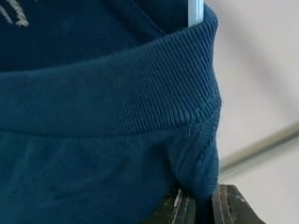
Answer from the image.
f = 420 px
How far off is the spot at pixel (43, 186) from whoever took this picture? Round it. 6 in
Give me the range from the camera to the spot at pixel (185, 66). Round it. 5 in
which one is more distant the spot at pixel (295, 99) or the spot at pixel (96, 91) The spot at pixel (295, 99)
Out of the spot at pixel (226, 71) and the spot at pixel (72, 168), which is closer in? The spot at pixel (72, 168)
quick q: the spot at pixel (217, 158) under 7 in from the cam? Yes
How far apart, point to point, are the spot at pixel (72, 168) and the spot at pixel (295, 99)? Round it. 18 in
